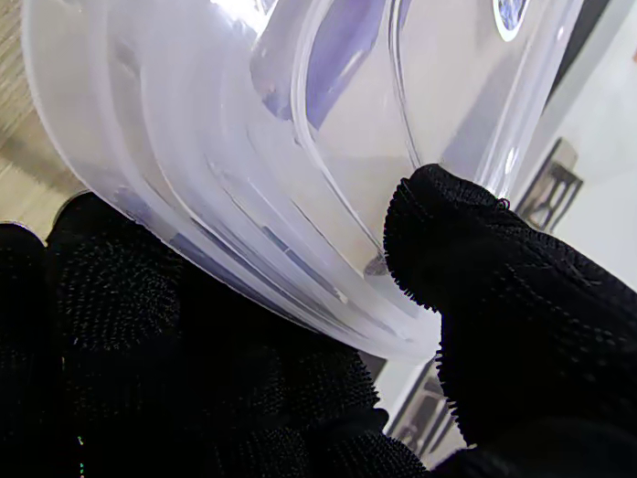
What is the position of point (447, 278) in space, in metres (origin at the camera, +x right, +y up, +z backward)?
(0.022, -0.007, -0.085)

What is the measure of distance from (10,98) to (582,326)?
14.9 centimetres

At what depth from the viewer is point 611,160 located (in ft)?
1.770

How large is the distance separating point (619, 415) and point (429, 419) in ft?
1.337

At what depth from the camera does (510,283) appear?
0.248 ft

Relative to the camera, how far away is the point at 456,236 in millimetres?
88

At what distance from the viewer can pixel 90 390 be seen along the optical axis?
7.6 cm

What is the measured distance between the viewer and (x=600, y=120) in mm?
560

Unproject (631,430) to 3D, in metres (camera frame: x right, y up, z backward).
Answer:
(0.037, -0.023, -0.060)

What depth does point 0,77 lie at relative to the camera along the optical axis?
0.133 meters

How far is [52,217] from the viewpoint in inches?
6.53

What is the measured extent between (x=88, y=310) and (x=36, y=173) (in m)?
0.097

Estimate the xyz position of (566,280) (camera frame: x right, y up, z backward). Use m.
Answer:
(0.036, -0.006, -0.074)

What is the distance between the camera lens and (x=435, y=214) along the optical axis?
94 mm

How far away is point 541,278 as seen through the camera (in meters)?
0.075
